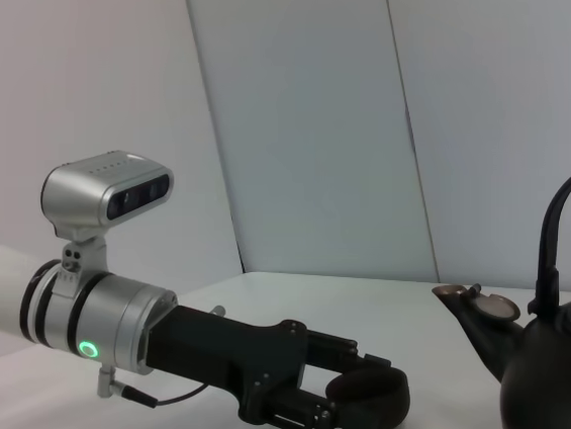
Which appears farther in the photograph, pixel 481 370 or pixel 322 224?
pixel 322 224

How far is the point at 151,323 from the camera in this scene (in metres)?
0.381

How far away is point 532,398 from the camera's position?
0.831ft

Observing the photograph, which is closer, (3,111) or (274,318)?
(274,318)

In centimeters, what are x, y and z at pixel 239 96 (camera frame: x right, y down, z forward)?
(-6.8, -17.3, 90.3)

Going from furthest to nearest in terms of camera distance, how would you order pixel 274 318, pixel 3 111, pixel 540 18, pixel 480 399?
pixel 3 111, pixel 274 318, pixel 540 18, pixel 480 399

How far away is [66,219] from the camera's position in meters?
0.365

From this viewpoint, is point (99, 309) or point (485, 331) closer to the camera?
point (485, 331)

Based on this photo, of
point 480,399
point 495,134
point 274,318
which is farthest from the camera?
point 274,318

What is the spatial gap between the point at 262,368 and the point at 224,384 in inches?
1.07

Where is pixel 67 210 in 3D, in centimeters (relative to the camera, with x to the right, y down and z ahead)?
(-12.7, -0.2, 36.1)

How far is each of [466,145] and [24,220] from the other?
0.539m

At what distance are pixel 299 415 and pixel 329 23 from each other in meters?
0.518

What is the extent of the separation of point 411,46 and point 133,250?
0.473 meters

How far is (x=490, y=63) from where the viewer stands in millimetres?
591

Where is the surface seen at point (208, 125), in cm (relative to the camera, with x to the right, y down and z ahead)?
(-12.0, -13.8, 96.1)

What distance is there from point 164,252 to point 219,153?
18.3 cm

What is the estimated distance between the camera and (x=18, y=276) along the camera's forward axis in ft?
1.303

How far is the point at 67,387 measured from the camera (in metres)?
0.601

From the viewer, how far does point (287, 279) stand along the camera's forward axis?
881 mm

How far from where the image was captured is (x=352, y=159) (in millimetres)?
763

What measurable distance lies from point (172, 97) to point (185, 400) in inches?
21.03

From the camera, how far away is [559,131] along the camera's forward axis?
556 millimetres
